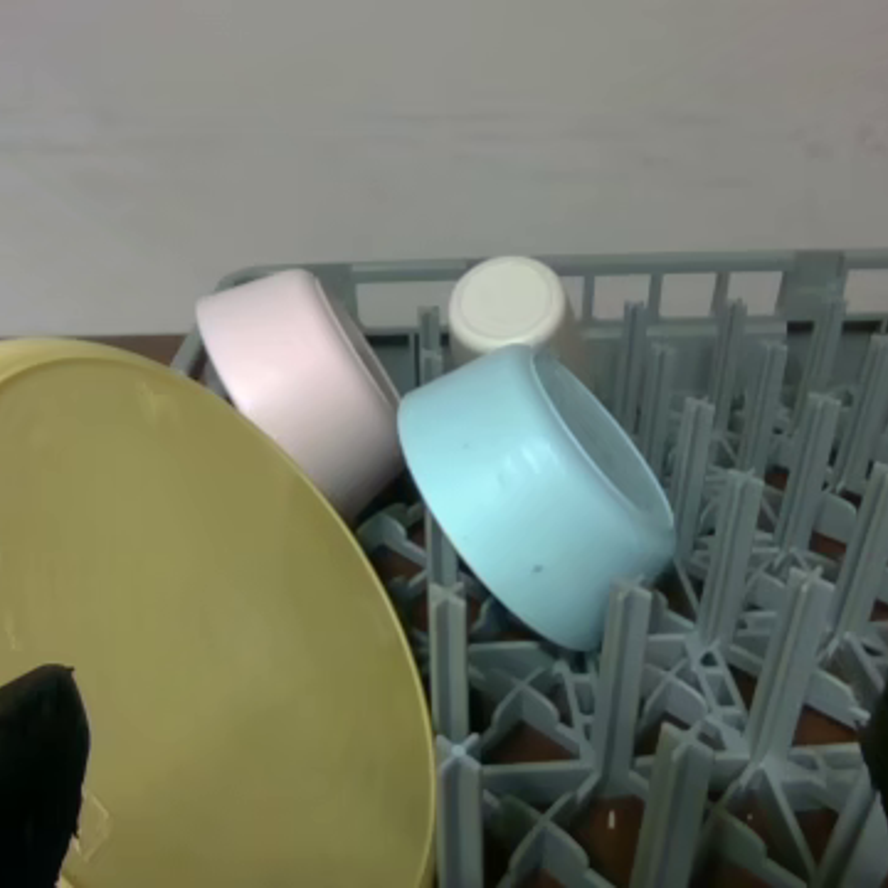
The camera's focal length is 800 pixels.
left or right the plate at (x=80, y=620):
left
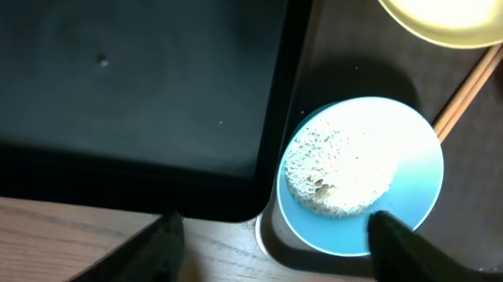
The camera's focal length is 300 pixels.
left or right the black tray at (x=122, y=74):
left
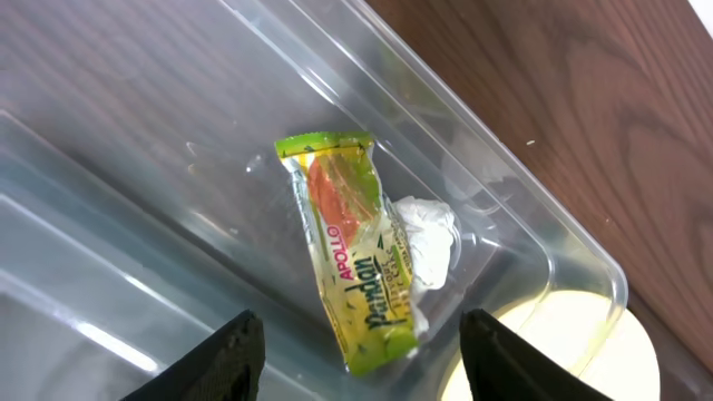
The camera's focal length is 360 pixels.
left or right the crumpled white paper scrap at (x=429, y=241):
right
